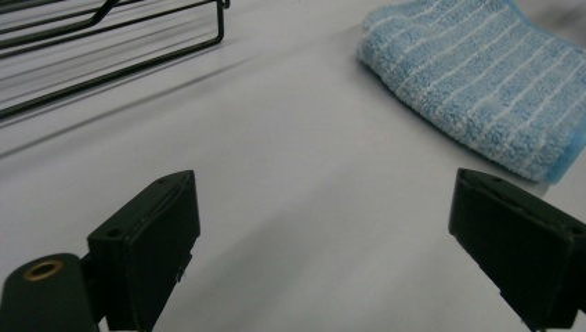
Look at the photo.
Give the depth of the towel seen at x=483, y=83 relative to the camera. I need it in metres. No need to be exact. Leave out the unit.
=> 0.19
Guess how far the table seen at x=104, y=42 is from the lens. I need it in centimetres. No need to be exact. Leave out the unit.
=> 20
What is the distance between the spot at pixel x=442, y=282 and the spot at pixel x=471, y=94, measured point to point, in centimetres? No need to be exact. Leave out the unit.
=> 11
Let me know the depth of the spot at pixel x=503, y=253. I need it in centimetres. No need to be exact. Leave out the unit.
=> 7
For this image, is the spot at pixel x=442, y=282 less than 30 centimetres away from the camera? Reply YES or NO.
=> YES
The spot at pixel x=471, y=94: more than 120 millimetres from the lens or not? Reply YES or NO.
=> YES
